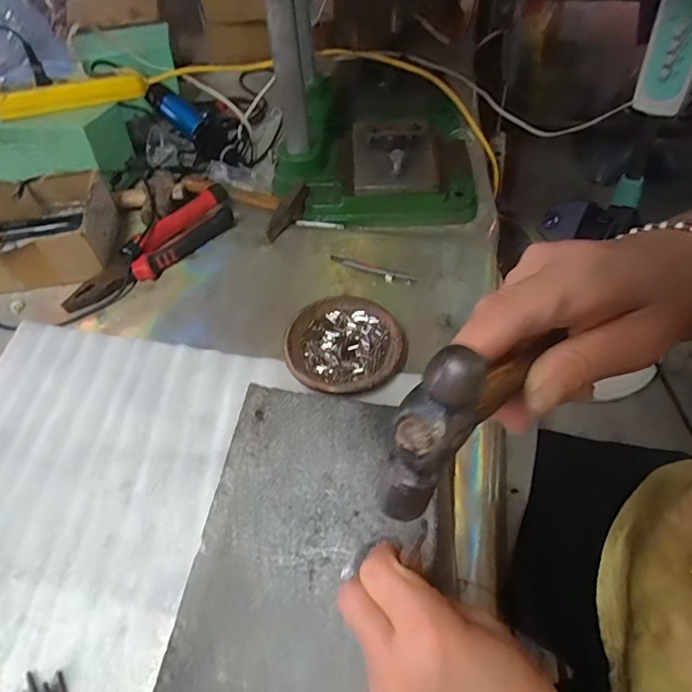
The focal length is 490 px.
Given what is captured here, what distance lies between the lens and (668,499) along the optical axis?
443 mm

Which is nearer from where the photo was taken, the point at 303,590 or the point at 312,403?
the point at 303,590

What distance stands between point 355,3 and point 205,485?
3.082ft

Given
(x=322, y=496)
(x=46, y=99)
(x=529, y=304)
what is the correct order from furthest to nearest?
(x=46, y=99) > (x=322, y=496) > (x=529, y=304)

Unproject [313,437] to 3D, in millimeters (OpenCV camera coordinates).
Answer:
(-24, 67, 357)

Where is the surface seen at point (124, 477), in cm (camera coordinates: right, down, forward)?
(-18.2, 10.8, 40.1)

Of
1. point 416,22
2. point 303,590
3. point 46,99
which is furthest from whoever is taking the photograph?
point 416,22

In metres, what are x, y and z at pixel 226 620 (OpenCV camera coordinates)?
(-0.070, 0.162, 0.288)

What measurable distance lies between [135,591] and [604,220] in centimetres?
40.5

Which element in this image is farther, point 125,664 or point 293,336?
point 293,336

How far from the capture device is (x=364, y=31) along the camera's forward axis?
98.3 cm

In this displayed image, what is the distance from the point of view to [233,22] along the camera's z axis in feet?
2.880

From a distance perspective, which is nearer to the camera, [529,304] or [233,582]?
[529,304]

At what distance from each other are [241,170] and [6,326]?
0.340 m

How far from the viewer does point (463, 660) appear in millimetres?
197

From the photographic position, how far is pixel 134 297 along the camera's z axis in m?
0.539

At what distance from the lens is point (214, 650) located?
0.279m

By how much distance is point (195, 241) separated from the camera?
0.565 meters

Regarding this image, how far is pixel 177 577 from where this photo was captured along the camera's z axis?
0.354 meters

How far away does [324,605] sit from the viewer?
29.0 centimetres

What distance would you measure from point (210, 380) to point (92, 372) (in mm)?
113

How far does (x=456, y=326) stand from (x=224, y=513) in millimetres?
284

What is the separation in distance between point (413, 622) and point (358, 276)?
38.3cm
